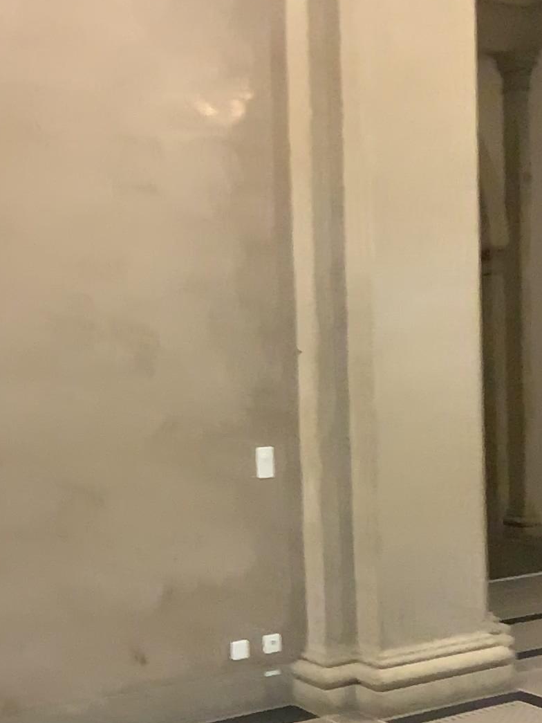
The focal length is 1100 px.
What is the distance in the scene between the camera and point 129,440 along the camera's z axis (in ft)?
15.6

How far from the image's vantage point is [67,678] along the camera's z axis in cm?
458

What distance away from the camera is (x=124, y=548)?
4740 mm

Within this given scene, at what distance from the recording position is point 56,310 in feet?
15.1

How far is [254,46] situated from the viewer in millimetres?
5073

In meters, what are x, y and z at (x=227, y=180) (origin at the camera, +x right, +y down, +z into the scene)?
(-0.20, -0.81, 5.01)

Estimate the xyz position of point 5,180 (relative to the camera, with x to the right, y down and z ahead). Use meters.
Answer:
(-1.08, -0.73, 4.50)

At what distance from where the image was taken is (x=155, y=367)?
15.8 ft

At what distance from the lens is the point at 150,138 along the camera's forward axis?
483 centimetres

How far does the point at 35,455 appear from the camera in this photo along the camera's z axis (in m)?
4.55

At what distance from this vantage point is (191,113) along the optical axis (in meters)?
4.94
